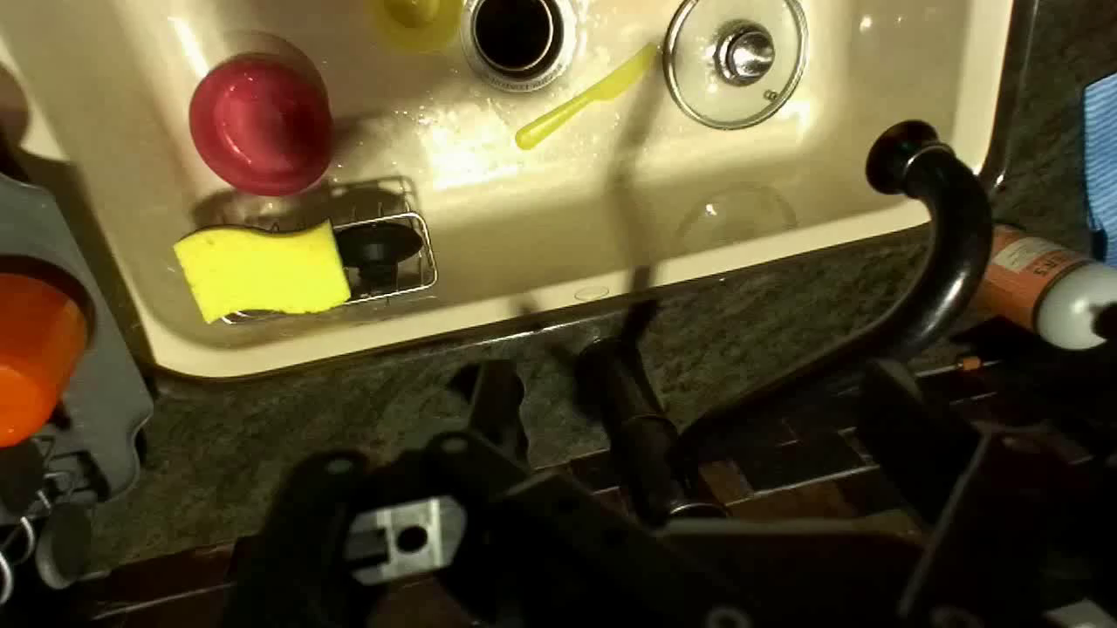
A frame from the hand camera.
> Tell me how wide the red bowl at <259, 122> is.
13.0 centimetres
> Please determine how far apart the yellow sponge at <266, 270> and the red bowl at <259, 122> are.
16.0 centimetres
